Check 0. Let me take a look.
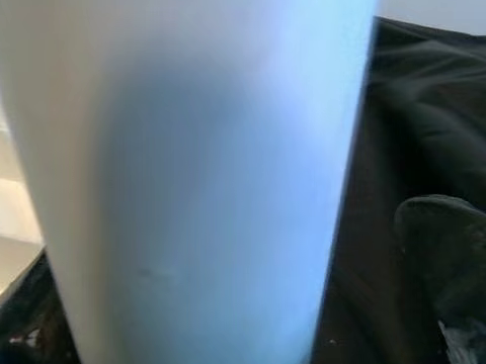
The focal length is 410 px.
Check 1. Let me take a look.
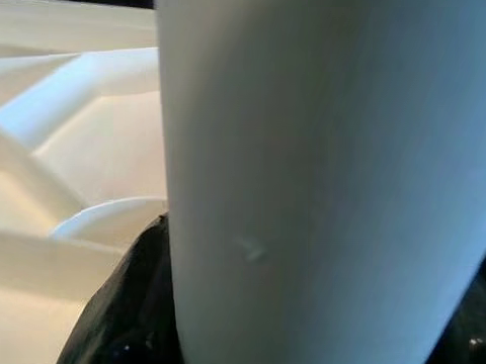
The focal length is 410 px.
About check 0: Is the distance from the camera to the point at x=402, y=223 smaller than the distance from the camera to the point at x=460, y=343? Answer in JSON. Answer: {"answer": false}
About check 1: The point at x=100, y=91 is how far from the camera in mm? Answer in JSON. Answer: {"answer_mm": 219}
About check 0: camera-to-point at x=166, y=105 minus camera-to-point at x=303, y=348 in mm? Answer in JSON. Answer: {"answer_mm": -22}
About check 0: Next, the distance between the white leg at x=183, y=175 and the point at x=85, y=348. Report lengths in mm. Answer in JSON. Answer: {"answer_mm": 37}
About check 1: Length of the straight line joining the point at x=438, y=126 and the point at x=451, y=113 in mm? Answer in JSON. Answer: {"answer_mm": 2}
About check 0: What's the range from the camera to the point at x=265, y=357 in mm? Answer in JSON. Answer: {"answer_mm": 57}
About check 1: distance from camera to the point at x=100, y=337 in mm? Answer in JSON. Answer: {"answer_mm": 57}
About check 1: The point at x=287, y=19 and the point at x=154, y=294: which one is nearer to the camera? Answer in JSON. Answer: {"answer": "point at x=287, y=19"}
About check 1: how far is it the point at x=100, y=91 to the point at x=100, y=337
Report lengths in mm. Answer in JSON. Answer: {"answer_mm": 185}
